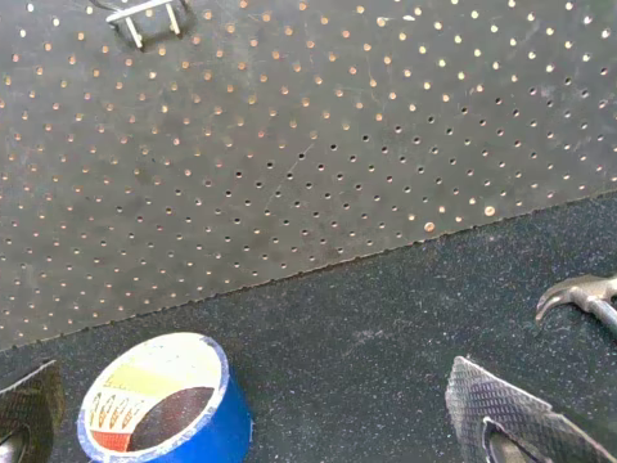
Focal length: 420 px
Question: In the gripper's frame of reference, is the tape roll up or down from the jaws' axis, and how much, in metres?
Answer: Shift 0.170 m down to line up.

Question: how far till the fingertips are even with the tape roll
Answer in metres.
Answer: About 0.121 m.

Question: how much left or right till im lined up with the hammer
Answer in metres.
Answer: I'd say 0.199 m right.

